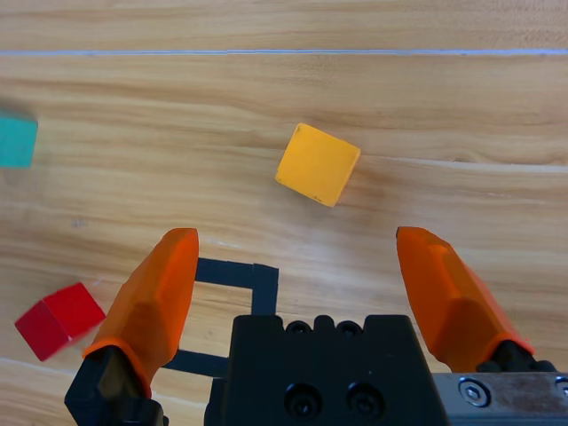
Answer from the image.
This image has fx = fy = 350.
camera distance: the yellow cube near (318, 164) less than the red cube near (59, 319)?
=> yes
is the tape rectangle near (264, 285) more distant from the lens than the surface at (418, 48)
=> yes
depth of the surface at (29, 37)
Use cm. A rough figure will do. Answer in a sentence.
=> I'd estimate 28 cm.
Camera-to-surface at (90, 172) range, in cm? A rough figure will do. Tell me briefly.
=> 29 cm or so.
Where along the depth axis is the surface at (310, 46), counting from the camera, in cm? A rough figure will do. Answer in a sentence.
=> The depth is 23 cm.
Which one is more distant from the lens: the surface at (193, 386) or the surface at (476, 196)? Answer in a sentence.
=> The farther one is the surface at (193, 386).
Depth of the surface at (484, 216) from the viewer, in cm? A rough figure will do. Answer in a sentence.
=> That's 23 cm.
